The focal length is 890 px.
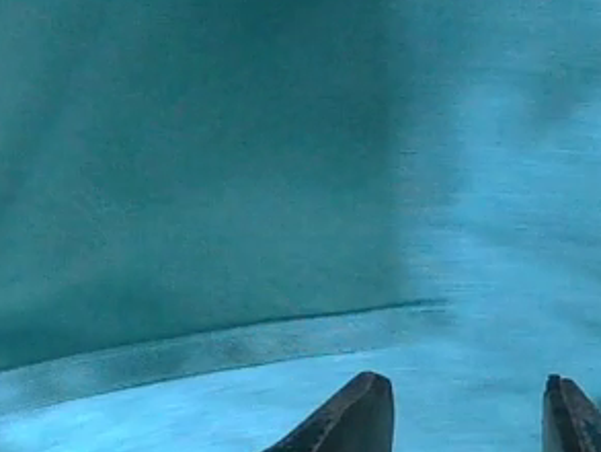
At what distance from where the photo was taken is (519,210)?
0.189 meters

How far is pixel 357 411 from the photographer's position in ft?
0.397

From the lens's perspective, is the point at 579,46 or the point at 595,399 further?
the point at 595,399

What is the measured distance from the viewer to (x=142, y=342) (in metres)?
0.204

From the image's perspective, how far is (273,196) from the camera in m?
0.190

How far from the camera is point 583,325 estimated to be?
19.9 centimetres

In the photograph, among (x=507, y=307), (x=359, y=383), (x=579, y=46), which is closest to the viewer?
(x=359, y=383)

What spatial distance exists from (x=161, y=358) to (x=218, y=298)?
0.019 m

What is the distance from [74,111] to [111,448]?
7.8 cm

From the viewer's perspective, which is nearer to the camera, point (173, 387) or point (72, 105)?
point (72, 105)

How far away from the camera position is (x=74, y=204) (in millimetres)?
193

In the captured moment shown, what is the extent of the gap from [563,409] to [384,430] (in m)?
0.032

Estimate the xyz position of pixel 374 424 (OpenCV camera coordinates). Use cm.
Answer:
(1.1, 2.9, 13.0)

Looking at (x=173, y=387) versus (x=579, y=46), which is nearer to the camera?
(x=579, y=46)

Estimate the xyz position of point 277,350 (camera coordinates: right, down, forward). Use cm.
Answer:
(-0.4, 2.8, 20.3)

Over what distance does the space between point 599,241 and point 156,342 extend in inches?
3.95

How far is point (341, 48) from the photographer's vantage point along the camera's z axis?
0.585 ft

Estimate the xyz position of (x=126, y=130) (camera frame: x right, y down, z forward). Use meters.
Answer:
(-0.033, -0.018, 0.186)

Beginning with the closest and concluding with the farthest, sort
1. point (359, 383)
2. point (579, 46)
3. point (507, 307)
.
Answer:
1. point (359, 383)
2. point (579, 46)
3. point (507, 307)

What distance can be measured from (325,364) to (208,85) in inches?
2.63

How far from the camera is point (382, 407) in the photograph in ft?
0.442

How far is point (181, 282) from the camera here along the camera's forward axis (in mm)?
198

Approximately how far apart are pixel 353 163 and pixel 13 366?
8.6cm
